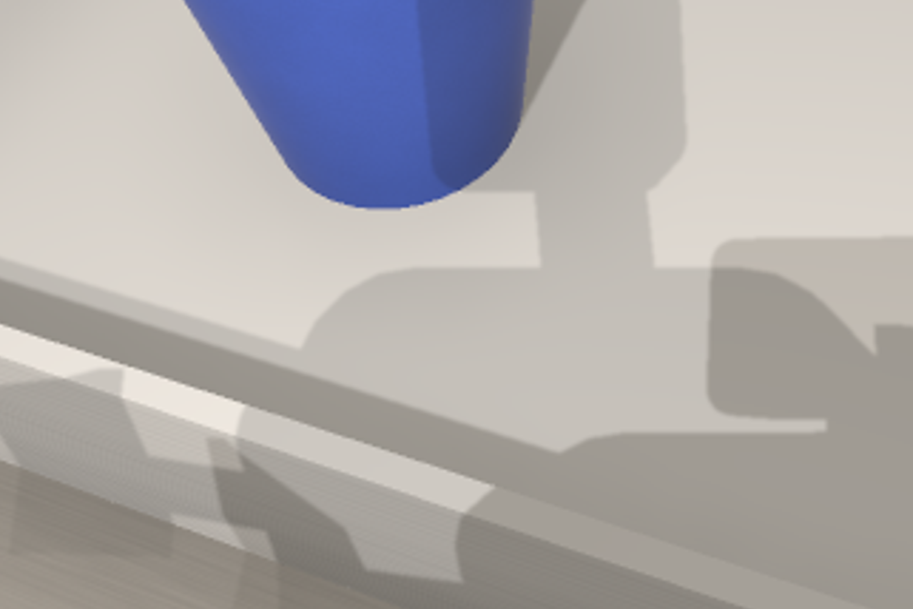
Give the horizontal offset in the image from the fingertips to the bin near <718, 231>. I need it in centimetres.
5.2 cm to the right
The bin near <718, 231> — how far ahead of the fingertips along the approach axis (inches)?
5.8 in
